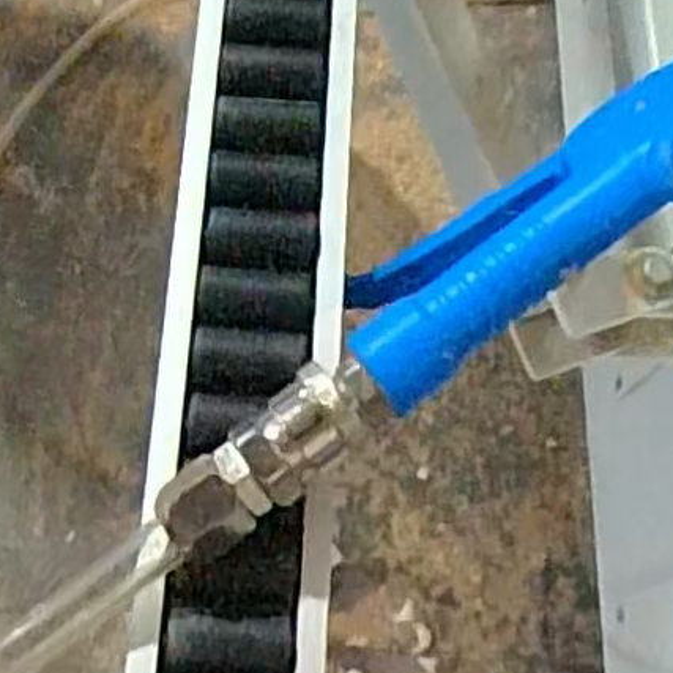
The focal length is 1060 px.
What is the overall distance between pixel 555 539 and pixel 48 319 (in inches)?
25.98

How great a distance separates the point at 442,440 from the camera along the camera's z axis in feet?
4.08

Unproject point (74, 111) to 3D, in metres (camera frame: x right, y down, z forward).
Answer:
(-0.357, -0.307, 1.422)

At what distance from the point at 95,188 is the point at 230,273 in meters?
1.13

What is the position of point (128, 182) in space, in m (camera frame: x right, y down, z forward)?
(-0.275, -0.204, 1.382)

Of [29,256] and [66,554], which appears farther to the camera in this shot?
[29,256]

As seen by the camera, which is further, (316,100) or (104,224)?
(104,224)

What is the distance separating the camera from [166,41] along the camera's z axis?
1.57m

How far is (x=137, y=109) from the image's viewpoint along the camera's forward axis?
1.45 meters

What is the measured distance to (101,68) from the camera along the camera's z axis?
153.8 centimetres

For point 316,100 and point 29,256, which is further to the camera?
point 29,256

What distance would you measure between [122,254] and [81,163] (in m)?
0.14

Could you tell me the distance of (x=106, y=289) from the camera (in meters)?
1.34

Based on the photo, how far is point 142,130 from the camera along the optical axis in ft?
4.65

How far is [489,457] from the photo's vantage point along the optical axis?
1.25 meters

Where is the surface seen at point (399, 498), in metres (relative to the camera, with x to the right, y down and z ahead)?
(0.070, 0.182, 1.216)

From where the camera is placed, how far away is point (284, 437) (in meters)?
0.25

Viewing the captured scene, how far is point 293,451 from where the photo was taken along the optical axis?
0.25 m

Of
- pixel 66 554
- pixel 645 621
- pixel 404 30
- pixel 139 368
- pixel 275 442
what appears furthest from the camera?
pixel 139 368

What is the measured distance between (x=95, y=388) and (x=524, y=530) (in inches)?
20.85

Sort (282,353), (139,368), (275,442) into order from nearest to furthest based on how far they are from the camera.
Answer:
(275,442)
(282,353)
(139,368)

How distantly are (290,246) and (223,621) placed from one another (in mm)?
101

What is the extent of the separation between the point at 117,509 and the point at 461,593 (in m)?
0.39
